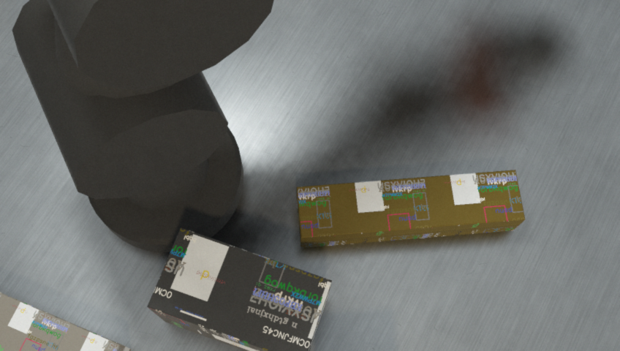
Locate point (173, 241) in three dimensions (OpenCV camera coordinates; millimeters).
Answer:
(-115, 56, 604)

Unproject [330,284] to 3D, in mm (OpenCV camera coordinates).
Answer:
(15, 82, 545)

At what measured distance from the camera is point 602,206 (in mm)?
655

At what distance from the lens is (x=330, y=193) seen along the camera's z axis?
0.615 metres

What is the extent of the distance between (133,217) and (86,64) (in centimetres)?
28.9

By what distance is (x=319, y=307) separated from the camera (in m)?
0.538

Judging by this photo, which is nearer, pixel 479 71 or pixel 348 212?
pixel 348 212

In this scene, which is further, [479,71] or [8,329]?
[479,71]

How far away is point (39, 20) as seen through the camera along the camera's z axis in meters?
0.442

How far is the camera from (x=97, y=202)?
0.611m

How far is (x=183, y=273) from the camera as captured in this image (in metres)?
0.545

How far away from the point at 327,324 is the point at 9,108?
0.359m

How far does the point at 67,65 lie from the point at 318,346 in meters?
0.322

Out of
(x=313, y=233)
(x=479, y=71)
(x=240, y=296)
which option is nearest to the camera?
(x=240, y=296)

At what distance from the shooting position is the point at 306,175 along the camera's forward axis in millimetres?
660

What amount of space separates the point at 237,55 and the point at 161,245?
0.207 meters

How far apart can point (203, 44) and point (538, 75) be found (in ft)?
1.414

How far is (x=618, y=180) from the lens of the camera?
2.176 ft

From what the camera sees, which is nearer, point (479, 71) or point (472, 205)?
point (472, 205)

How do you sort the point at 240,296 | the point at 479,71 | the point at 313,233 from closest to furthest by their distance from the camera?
the point at 240,296 < the point at 313,233 < the point at 479,71

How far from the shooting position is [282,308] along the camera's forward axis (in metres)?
0.538

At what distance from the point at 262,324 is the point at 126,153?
17.5cm

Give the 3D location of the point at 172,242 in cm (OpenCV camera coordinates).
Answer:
(-11.5, 5.6, 60.4)
